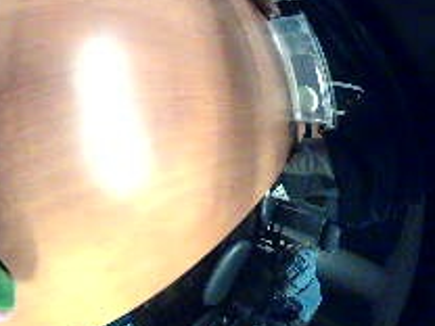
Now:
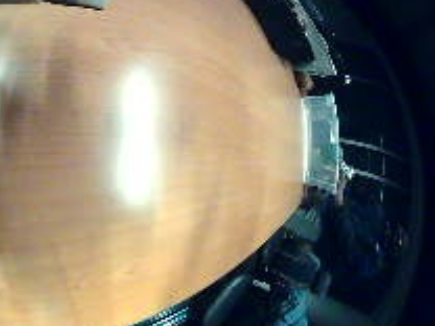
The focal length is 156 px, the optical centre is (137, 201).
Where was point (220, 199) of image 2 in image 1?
[41, 193]
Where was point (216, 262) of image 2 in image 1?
[113, 288]
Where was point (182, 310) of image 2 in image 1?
out of view
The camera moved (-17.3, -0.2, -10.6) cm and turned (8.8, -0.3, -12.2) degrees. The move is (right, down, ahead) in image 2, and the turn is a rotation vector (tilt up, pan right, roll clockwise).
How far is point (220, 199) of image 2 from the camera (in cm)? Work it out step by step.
Match in image 1: (41, 193)
Lens distortion: too large to triangulate
Depth ≈ 19.7 cm
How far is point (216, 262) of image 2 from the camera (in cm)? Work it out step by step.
Match in image 1: (113, 288)
Lens distortion: too large to triangulate
Depth ≈ 23.1 cm
